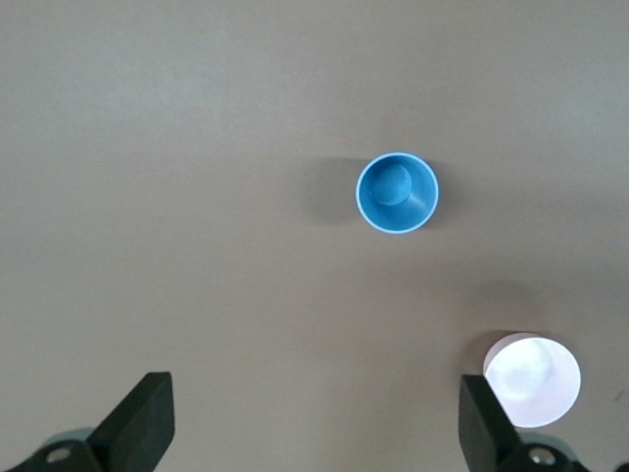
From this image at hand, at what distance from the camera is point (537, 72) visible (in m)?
0.552

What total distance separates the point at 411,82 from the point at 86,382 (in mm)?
571

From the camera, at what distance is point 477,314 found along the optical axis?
2.013 feet

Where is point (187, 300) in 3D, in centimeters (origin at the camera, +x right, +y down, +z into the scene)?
(-16.1, 8.2, 63.7)

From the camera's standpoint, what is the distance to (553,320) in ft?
1.995

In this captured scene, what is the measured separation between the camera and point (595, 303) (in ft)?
1.967

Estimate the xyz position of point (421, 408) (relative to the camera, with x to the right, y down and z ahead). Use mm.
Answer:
(142, 229, 643)

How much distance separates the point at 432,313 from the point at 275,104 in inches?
12.80

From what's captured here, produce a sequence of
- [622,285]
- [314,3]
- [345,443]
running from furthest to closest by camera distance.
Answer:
[345,443], [622,285], [314,3]

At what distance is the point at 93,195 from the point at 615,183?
0.645m

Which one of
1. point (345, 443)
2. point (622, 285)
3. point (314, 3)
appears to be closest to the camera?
point (314, 3)

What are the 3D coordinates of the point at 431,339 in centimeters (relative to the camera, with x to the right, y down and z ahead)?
(15.1, 13.4, 62.4)

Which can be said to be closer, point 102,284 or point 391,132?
point 391,132

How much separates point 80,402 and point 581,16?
797 millimetres

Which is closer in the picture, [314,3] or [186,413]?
[314,3]

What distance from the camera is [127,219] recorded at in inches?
24.48

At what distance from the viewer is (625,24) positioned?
53.3 cm

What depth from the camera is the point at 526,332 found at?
613mm

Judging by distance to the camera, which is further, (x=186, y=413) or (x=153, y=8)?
(x=186, y=413)

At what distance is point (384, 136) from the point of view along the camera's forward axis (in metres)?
0.580

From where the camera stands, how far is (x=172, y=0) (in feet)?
1.860

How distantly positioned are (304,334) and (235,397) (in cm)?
12.8

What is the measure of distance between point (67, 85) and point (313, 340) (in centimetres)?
43.4
